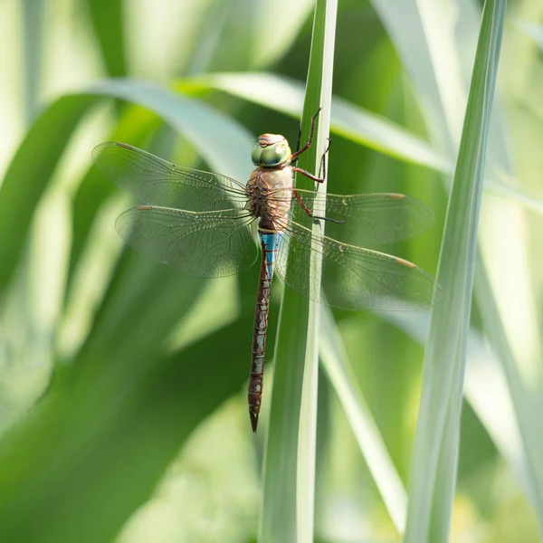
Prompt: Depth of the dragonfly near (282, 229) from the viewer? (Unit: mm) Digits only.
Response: 192

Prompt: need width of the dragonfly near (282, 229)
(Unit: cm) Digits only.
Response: 7.6

